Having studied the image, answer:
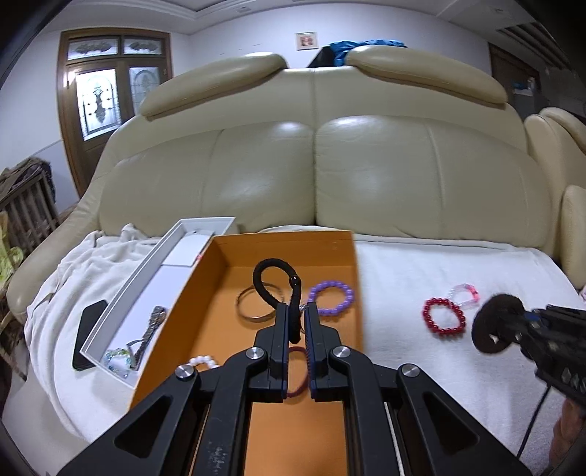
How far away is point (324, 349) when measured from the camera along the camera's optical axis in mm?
83

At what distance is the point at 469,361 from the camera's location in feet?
0.568

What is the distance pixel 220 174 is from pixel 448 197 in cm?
47.0

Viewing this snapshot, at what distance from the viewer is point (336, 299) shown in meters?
0.274

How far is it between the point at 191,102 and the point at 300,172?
45.2 centimetres

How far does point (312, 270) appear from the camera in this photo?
32.1 cm

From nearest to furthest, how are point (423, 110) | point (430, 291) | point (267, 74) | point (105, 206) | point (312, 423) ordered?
point (312, 423) → point (430, 291) → point (423, 110) → point (267, 74) → point (105, 206)

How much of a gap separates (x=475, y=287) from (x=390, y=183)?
0.241 metres

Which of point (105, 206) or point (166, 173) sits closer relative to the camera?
point (166, 173)

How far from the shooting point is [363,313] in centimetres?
26.0

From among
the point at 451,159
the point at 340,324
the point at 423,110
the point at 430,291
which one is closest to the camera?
the point at 340,324

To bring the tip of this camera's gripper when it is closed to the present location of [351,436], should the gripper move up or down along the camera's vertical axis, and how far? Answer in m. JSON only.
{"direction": "down", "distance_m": 0.019}

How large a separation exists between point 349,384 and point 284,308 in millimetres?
56

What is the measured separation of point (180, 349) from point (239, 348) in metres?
0.071

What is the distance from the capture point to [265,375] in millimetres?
73

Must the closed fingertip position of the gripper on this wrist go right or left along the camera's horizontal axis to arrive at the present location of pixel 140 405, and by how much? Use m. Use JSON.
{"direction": "left", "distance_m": 0.049}

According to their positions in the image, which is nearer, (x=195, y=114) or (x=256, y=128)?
(x=256, y=128)

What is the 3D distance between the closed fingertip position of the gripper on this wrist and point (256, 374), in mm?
59

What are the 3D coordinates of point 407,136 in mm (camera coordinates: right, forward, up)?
(231, 369, 231)

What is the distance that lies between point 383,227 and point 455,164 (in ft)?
0.676

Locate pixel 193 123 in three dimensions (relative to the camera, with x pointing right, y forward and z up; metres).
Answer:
(-0.294, 0.543, 0.381)

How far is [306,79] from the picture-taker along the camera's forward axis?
18.90 inches

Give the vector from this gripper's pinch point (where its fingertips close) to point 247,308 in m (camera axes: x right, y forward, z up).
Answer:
(-0.058, 0.148, -0.039)

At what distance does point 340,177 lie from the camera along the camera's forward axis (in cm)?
41.8

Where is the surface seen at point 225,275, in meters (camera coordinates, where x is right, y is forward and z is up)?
(-0.105, 0.337, -0.037)

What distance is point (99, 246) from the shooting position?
1.619 ft

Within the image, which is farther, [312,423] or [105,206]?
[105,206]
